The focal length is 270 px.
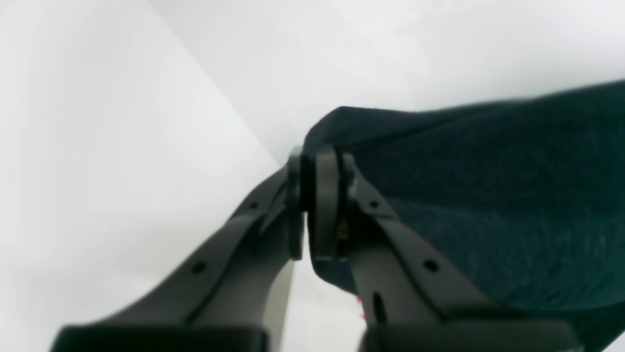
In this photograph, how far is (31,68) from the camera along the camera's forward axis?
1.027 feet

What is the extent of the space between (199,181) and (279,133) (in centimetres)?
20.6

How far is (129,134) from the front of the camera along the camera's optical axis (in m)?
0.389

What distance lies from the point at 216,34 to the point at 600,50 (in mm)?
628

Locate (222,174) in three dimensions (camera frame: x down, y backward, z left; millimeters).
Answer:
(-8, -503, 180)

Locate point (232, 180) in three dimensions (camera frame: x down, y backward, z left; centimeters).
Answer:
(0.3, -51.9, 16.8)

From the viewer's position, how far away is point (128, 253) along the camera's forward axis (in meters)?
0.366

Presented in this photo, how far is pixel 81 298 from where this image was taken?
323 mm

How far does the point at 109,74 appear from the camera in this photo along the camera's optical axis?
1.251 ft

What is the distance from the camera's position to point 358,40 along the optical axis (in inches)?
17.61

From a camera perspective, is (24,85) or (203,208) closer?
(24,85)

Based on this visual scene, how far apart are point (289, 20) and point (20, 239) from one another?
1.524 feet

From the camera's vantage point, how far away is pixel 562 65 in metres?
0.430

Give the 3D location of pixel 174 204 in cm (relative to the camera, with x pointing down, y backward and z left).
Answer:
(4.1, -42.5, 23.1)

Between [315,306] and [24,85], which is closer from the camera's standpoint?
[24,85]

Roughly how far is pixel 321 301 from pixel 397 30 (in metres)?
0.516

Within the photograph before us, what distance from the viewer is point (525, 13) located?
1.290 ft

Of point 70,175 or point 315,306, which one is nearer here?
point 70,175

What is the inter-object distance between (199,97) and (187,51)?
3.41 inches

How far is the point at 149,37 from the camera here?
0.436 meters

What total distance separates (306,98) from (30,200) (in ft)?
1.391
